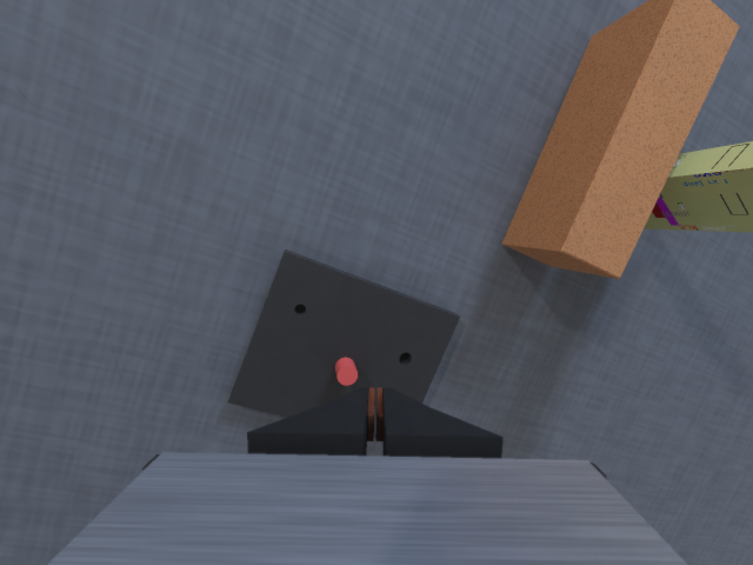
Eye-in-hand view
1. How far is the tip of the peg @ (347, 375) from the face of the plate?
0.5 inches
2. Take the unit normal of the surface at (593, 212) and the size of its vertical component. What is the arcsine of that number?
90°
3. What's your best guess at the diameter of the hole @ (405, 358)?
0.3 inches
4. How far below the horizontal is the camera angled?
73°
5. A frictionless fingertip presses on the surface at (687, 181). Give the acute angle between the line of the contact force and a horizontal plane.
1°
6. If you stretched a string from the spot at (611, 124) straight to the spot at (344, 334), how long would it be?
6.7 inches
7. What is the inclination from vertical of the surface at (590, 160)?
0°
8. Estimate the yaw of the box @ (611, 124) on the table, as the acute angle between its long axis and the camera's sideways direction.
68°
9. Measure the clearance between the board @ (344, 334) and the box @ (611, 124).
2.1 inches
